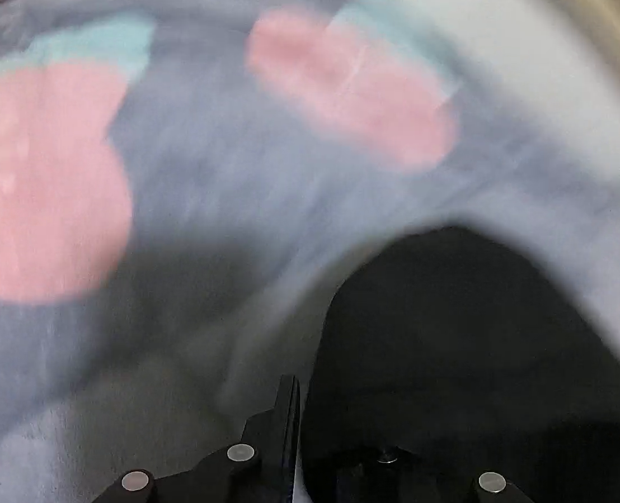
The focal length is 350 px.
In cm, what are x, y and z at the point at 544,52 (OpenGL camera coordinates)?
(32.5, 29.9, -34.6)

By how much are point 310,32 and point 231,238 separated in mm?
231

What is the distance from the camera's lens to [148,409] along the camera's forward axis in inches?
5.06

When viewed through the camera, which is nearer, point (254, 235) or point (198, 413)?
point (198, 413)

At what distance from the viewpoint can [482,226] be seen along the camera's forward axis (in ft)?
0.871

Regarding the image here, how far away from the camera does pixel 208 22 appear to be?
24.7cm

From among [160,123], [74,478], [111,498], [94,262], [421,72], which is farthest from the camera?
[421,72]

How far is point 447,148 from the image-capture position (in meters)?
0.295

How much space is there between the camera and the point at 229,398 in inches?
5.70

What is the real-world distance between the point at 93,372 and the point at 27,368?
0.035m

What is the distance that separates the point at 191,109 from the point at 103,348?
15.4cm

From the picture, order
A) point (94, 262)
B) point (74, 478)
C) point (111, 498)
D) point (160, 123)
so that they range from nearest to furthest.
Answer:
point (111, 498)
point (74, 478)
point (94, 262)
point (160, 123)

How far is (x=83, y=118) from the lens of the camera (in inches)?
6.72

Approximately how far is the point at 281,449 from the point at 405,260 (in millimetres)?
153

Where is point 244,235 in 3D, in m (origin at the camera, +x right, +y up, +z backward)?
(-0.035, 0.009, -0.182)

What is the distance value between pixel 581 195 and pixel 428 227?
33.5 centimetres

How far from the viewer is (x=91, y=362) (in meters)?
0.126

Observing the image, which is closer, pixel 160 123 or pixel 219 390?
pixel 219 390

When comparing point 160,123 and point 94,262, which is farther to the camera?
point 160,123

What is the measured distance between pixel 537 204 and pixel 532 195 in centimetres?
1.2

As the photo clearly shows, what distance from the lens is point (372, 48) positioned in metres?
0.305

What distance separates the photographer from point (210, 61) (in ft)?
0.751

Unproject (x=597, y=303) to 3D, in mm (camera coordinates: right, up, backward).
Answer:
(341, -49, -302)
